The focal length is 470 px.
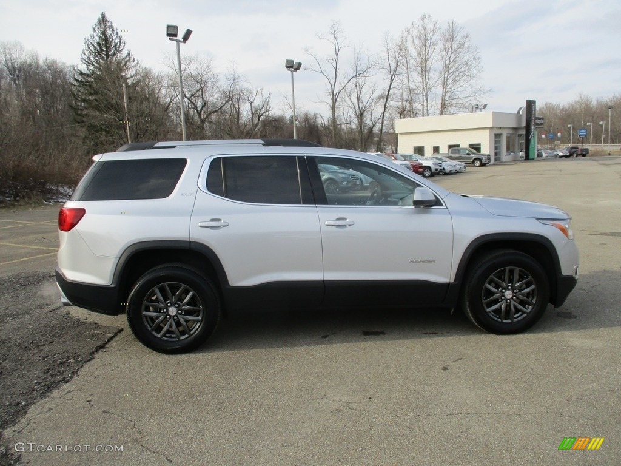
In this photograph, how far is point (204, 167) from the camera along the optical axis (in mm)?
4266

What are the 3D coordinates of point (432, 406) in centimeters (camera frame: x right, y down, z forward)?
(84, 119, 321)

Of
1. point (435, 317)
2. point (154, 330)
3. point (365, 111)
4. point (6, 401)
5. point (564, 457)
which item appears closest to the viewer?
point (564, 457)

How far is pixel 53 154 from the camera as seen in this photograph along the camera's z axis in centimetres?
2192

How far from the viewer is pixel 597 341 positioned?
4.20 m

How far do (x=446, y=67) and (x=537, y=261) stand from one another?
223 ft

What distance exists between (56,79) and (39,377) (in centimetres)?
6089

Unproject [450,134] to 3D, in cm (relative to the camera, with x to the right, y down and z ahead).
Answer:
(1576, -1111, 5253)

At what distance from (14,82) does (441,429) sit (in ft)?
222

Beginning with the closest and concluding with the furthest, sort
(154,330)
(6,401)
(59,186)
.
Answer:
(6,401), (154,330), (59,186)

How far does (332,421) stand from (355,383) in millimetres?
544

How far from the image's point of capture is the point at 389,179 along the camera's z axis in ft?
14.4

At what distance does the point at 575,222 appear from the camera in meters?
11.0

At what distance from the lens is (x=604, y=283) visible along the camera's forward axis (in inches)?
236

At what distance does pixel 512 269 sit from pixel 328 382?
6.80 feet

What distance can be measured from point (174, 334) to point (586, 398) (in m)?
3.29

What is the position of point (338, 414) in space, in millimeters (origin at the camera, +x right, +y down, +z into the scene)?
(191, 1227, 3158)

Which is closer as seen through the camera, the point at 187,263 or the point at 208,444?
the point at 208,444

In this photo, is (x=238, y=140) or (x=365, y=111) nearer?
(x=238, y=140)

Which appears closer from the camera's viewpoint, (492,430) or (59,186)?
(492,430)

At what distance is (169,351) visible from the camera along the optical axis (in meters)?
4.16

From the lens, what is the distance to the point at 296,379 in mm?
3666

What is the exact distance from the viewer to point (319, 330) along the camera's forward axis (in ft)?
15.4
